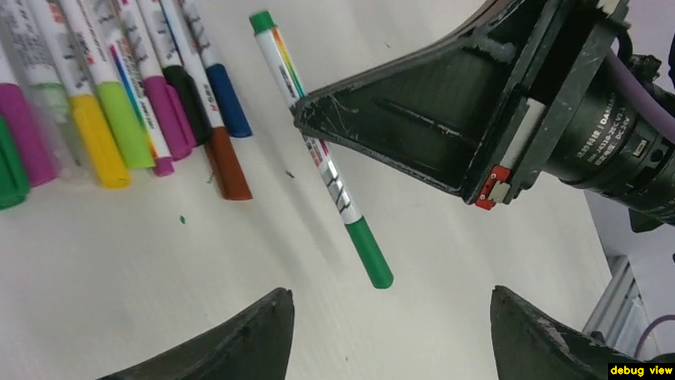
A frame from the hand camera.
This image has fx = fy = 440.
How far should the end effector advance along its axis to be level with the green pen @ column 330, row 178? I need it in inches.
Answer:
3 inches
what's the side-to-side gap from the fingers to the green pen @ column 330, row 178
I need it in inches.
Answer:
left: 1 inch
